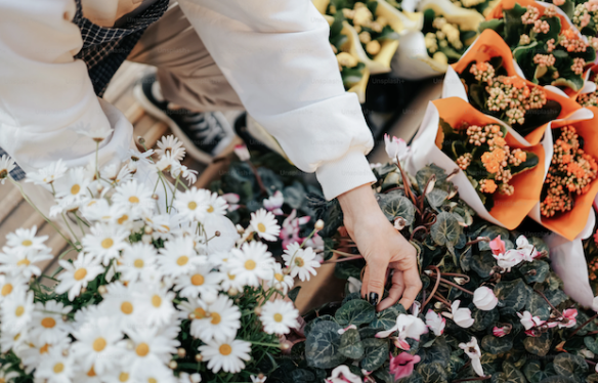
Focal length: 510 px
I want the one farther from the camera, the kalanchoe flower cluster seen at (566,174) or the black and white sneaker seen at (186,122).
The black and white sneaker, I'd say.
